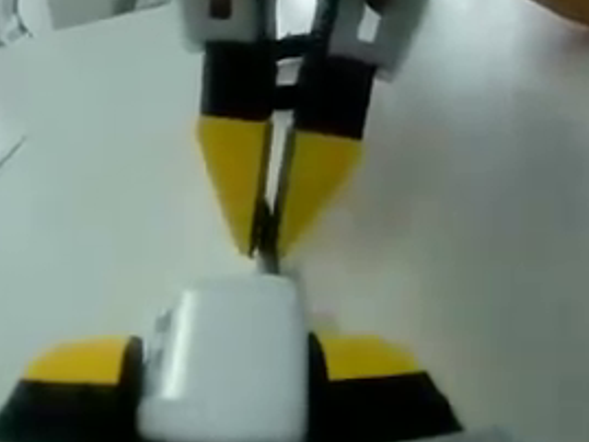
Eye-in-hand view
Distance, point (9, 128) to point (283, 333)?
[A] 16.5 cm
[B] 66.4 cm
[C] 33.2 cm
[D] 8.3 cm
C

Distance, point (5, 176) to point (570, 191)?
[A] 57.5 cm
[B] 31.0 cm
B

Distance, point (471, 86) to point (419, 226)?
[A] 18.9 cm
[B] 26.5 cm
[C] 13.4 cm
C

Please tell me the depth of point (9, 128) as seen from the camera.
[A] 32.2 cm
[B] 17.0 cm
A

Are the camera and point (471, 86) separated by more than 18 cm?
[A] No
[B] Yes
B

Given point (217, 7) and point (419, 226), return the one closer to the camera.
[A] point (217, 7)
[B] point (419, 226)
A

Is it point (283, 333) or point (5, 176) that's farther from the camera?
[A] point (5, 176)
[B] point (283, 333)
A

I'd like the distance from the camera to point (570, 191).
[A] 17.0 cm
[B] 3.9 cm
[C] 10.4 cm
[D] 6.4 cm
A

